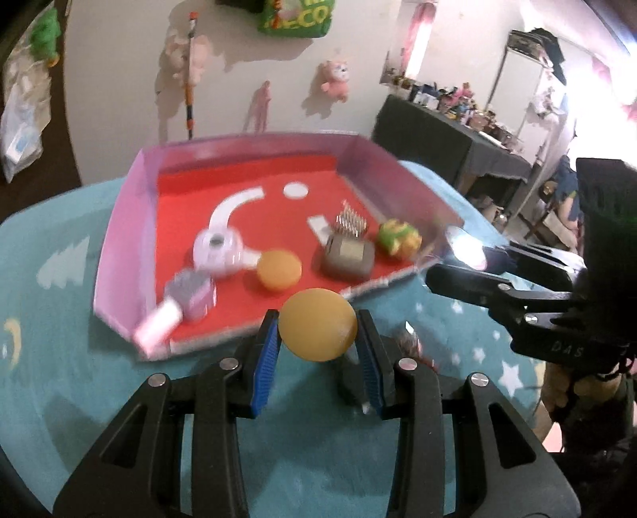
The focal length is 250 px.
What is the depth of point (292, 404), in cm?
14.5
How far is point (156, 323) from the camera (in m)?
0.133
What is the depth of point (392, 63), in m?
1.104
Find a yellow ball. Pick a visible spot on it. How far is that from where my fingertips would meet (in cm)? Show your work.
Where the fingertips would meet: pixel (315, 318), depth ≈ 13.1 cm
Yellow ball: pixel (317, 320), depth ≈ 10.9 cm
Forward = object depth − fingertip depth = 10.9 − 13.1 = -2.2 cm
Right of the fingertips ≈ 0.1 cm
Down from the fingertips ≈ -0.5 cm
Total distance = √(forward² + right² + down²) = √((-2.2)² + 0.1² + (-0.5)²) = 2.3 cm
